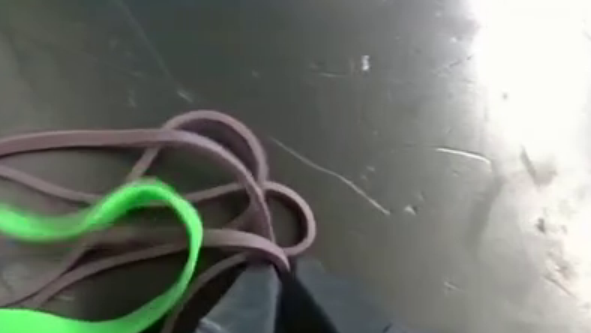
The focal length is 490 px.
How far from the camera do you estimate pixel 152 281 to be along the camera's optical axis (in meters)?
0.095

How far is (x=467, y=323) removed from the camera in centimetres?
11.8

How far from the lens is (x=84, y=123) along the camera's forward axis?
100mm

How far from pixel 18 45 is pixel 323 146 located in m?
0.070

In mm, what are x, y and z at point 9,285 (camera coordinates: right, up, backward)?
(-54, -22, -87)

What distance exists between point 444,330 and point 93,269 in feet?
0.262

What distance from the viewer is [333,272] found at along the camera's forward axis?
0.360 feet

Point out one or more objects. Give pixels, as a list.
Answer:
- dull dark rubber band (98, 191)

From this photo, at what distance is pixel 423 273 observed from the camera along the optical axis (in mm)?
118

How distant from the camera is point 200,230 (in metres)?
0.100

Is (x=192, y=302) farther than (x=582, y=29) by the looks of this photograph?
No

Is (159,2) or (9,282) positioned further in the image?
(159,2)

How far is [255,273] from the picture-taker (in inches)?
3.72

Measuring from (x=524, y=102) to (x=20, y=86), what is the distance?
0.129 meters

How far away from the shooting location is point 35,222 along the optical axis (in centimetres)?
9.1

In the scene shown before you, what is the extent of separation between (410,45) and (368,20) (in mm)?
13

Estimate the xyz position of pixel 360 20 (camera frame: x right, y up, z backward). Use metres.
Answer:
(0.016, 0.037, -0.133)
